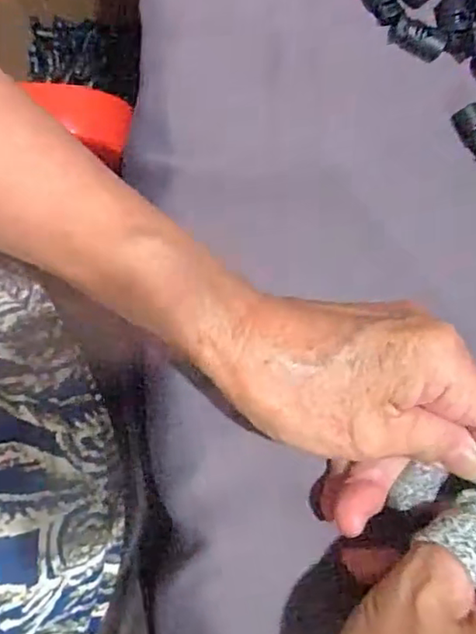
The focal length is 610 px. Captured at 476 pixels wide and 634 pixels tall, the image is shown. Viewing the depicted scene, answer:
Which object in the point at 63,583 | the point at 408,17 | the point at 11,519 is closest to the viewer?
the point at 11,519

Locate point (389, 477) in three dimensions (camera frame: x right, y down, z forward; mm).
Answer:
(60, 63, 240)

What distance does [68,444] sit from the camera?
287 millimetres

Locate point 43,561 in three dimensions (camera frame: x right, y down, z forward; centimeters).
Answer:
(-8.2, 10.2, 25.8)

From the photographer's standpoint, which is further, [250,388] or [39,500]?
[39,500]

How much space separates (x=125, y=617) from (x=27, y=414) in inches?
6.01

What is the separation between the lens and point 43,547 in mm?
258

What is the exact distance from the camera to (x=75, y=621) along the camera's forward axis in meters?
0.284

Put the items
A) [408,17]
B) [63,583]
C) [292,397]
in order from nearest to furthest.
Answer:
[292,397], [63,583], [408,17]

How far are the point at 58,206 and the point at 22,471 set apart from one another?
0.114 meters

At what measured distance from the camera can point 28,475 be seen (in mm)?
260

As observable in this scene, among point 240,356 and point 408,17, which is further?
point 408,17

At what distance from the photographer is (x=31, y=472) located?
0.262m

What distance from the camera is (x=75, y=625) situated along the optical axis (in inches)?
11.24

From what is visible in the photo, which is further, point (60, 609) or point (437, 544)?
point (60, 609)

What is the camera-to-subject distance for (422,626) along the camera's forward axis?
0.625 ft

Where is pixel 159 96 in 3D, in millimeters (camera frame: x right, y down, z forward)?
(-39, -110, 302)

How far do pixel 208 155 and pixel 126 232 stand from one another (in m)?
0.085

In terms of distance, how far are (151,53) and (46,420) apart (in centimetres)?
18.1

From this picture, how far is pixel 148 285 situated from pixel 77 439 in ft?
0.374

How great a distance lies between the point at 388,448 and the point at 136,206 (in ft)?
0.423

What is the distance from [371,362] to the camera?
0.679 feet
